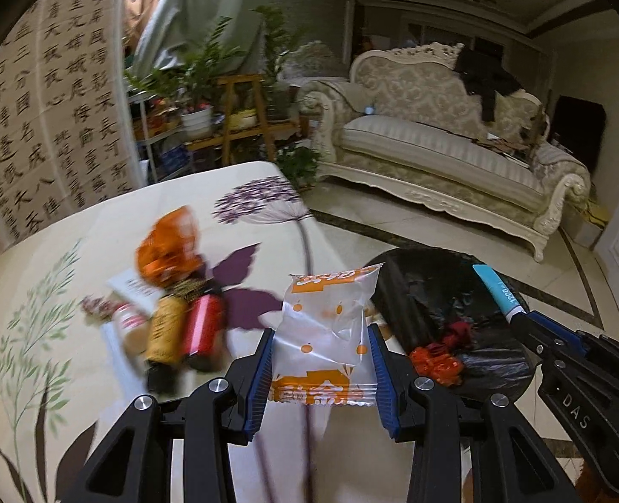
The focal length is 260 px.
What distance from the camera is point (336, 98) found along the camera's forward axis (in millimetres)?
1328

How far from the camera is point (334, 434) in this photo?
121 millimetres

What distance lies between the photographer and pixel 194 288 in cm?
18.6

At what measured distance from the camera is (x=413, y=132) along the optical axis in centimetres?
128.3

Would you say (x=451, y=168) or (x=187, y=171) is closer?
(x=451, y=168)

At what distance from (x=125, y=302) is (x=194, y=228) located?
98 millimetres

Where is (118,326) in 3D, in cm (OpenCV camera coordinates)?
(-14.0, 5.1, 14.6)

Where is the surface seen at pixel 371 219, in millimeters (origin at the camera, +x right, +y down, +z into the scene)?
(342, -178, 1422)

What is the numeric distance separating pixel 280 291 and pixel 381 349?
0.399ft

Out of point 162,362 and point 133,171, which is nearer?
point 162,362

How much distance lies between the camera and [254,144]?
1.255m

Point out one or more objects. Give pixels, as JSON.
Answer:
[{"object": "clear orange-printed wrapper", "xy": [326, 321]}]

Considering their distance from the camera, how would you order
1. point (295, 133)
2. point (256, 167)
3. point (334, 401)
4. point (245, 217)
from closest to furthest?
point (334, 401)
point (245, 217)
point (256, 167)
point (295, 133)

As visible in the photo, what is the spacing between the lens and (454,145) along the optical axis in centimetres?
119.8

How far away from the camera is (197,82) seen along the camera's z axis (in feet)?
3.055

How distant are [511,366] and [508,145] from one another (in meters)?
1.571

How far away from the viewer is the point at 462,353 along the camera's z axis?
0.921ft

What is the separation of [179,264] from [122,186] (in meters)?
0.964
